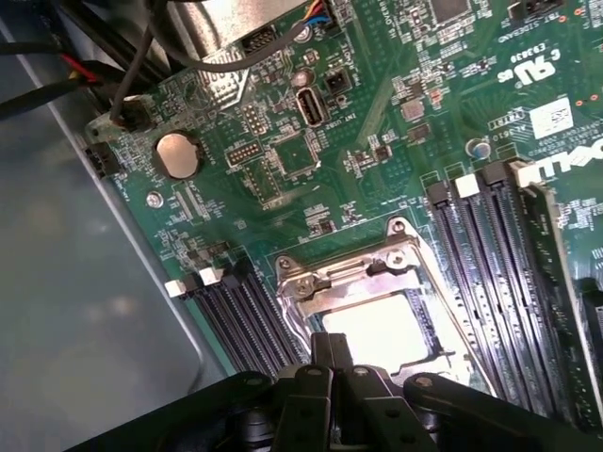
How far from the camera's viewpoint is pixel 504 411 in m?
0.085

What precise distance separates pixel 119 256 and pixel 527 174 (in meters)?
0.173

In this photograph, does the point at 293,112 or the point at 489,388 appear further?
the point at 489,388

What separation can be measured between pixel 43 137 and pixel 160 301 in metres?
0.090

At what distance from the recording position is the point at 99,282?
0.157m

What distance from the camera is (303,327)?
0.188 meters

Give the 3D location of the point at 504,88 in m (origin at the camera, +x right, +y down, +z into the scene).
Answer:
(0.076, -0.053, 0.137)

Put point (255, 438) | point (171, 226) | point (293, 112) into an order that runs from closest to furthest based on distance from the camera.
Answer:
point (255, 438)
point (293, 112)
point (171, 226)

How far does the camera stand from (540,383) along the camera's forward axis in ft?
0.583

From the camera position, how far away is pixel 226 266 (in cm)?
18.3

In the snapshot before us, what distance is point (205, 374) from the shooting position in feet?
0.659

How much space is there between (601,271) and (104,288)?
0.699ft

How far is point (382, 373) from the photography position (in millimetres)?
112

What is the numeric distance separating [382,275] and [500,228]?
0.052m

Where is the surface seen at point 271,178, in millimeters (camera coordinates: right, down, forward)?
(-13, -23, 166)

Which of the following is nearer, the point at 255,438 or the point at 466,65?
the point at 255,438

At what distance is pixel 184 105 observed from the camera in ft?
0.527

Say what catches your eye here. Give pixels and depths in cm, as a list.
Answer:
- motherboard (378, 132): 15.0 cm
- cpu (378, 330): 17.5 cm
